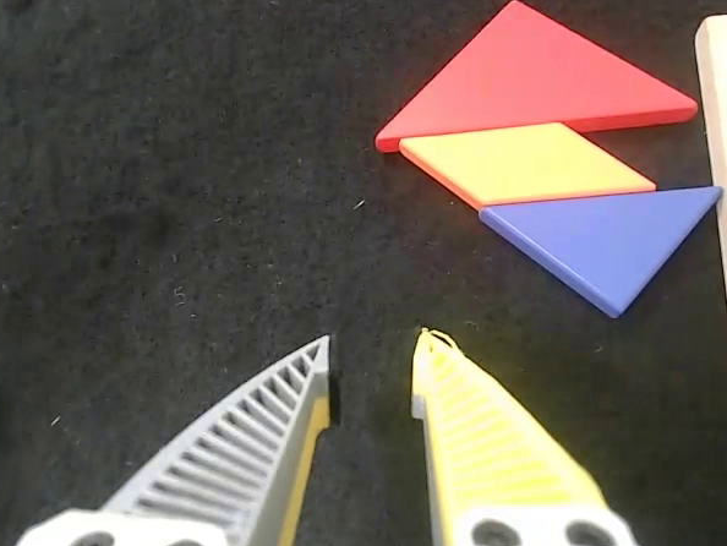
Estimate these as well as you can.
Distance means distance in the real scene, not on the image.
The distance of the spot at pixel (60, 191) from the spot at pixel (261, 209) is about 7.2 centimeters.
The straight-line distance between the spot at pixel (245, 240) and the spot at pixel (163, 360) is 4.3 centimeters.
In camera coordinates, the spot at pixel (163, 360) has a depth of 16.6 centimeters.
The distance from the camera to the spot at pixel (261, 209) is 17.7 centimeters.
